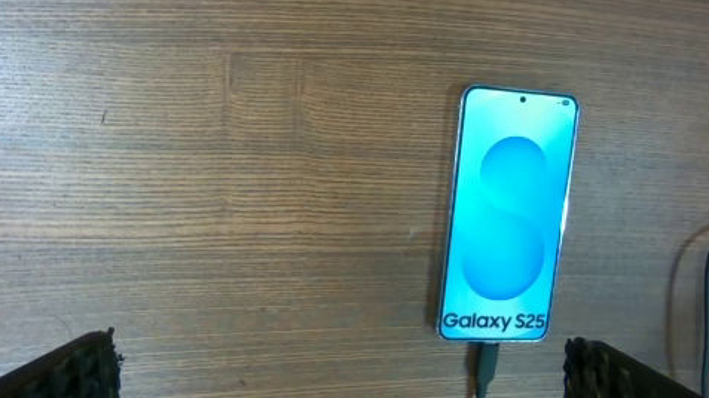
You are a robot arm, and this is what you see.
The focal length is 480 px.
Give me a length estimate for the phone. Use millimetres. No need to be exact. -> 144 millimeters
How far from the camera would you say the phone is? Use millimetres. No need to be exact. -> 266 millimeters
